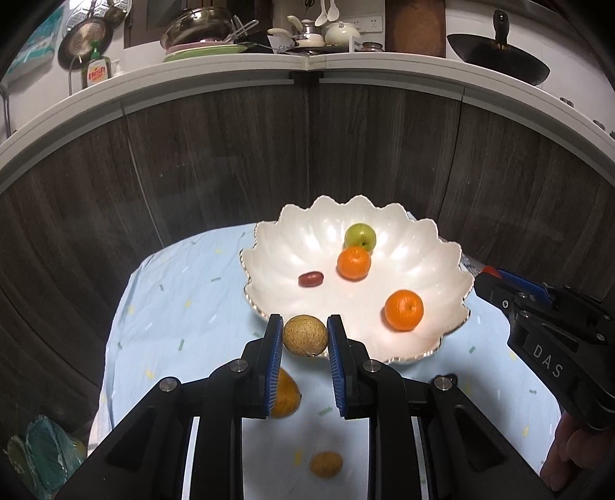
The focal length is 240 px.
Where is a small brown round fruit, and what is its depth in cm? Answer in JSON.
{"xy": [304, 335], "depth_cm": 10.7}
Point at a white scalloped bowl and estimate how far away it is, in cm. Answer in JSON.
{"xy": [411, 257], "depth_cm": 33.2}
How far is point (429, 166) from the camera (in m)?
0.399
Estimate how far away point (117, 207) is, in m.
0.322
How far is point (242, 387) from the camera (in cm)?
6.8
